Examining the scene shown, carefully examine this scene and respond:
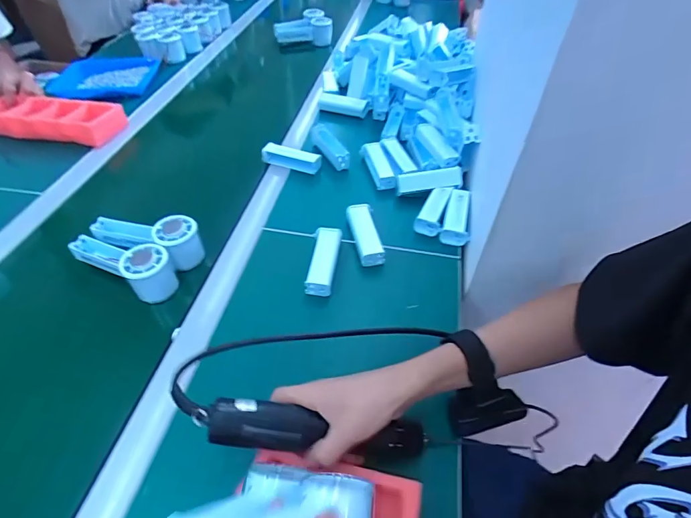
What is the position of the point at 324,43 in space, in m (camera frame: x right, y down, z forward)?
(-0.065, -0.666, 1.220)

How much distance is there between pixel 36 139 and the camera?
0.810 metres

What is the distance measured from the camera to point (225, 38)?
1283 mm

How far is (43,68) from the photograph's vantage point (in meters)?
1.378

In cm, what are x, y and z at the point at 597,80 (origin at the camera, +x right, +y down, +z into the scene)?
(27.1, -19.2, 42.4)

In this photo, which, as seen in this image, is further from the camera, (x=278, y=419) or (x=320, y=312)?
(x=320, y=312)

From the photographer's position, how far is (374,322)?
23.74 inches

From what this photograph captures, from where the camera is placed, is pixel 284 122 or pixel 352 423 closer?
pixel 352 423

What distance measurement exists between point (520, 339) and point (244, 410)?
26.3cm

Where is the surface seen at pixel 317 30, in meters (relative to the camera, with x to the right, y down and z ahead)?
(-0.084, -0.690, 1.189)

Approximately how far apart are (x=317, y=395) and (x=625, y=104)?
0.484 metres

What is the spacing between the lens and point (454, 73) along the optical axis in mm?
781

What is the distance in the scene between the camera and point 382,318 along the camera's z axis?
60.1cm

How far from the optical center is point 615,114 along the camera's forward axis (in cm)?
47.9

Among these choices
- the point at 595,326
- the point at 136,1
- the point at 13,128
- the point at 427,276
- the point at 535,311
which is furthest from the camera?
the point at 136,1

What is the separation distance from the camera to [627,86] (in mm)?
441

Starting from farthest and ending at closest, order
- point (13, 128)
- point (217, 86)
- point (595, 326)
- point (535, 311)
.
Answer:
1. point (217, 86)
2. point (13, 128)
3. point (535, 311)
4. point (595, 326)

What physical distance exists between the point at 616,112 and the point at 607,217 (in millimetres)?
181

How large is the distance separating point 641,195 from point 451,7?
1293 millimetres

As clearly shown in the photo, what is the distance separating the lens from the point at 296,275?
1.928 ft

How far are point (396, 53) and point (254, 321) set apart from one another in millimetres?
745

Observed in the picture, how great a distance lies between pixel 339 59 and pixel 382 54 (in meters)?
0.157

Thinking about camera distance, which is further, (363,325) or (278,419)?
(363,325)
